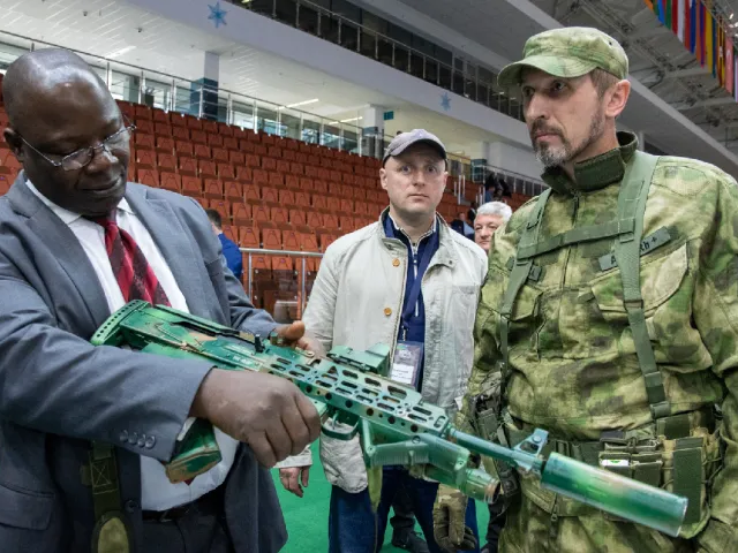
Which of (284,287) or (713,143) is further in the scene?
(713,143)

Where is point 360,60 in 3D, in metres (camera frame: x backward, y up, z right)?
(-13.56, 4.78, -0.20)

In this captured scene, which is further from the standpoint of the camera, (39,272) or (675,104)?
(675,104)

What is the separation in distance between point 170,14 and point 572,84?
10504 millimetres

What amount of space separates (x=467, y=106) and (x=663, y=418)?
15.8 meters

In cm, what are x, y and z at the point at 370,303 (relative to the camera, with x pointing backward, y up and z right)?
(-221, -10, 1)

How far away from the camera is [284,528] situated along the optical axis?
1.32 m

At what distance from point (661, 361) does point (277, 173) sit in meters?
10.2

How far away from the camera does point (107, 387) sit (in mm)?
856

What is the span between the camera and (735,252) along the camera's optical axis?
4.37 ft

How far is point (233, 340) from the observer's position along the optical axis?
102 centimetres

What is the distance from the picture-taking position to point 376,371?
1.00 metres

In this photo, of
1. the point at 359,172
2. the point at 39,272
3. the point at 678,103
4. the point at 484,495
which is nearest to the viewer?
the point at 484,495

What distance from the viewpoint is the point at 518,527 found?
1.55 m

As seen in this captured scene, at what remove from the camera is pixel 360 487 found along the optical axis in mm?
2072

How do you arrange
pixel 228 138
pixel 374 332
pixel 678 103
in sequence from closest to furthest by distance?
pixel 374 332
pixel 228 138
pixel 678 103

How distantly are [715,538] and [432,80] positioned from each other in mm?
15546

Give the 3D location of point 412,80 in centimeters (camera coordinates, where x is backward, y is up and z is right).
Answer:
(-1479, 473, 103)

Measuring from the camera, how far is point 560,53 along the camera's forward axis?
144 centimetres

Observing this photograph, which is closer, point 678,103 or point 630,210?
point 630,210

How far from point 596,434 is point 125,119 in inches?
49.4

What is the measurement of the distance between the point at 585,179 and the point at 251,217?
8.46 metres

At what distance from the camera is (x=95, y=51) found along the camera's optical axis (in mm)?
13067
